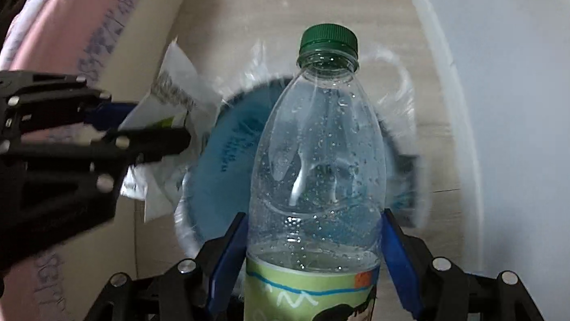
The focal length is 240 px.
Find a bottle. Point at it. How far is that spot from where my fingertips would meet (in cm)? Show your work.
Where the fingertips would meet: pixel (316, 222), depth ≈ 12.9 cm
Bottle: pixel (318, 174), depth ≈ 9.1 cm
Ahead = object depth - fingertip depth = 9.1 - 12.9 = -3.8 cm
Right of the fingertips ≈ 0.1 cm
Down from the fingertips ≈ -2.9 cm
Distance = √(ahead² + right² + down²) = √((-3.8)² + 0.1² + (-2.9)²) = 4.8 cm
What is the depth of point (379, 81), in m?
0.637
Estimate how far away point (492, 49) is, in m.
0.404
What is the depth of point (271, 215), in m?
0.091
